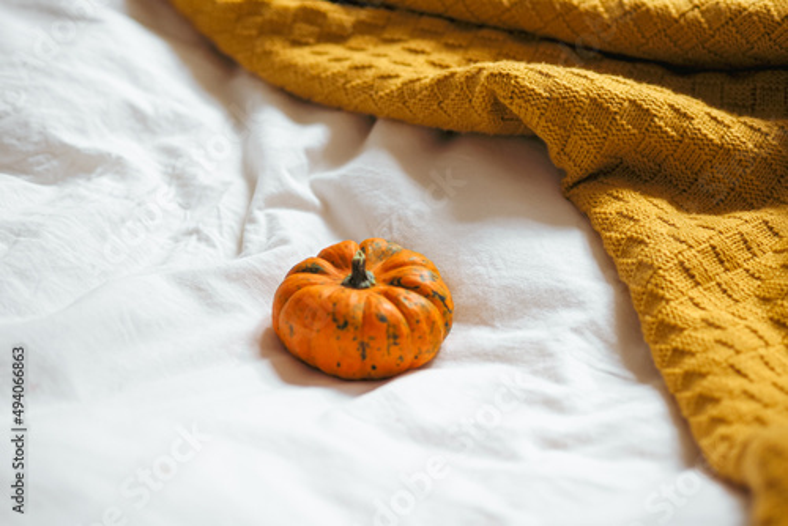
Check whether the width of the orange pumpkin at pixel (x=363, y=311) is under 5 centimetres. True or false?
False
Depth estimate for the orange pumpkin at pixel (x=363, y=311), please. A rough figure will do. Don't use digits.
Forty-six centimetres
